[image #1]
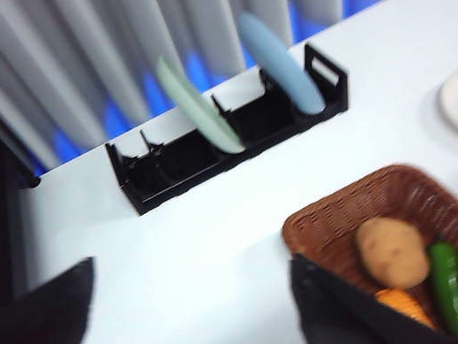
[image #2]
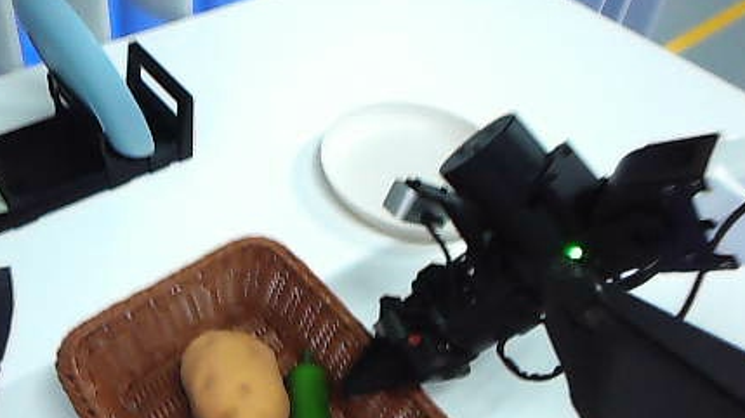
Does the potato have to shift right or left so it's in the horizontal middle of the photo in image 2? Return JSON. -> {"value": "right"}
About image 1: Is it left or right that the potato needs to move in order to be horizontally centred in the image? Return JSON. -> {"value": "left"}
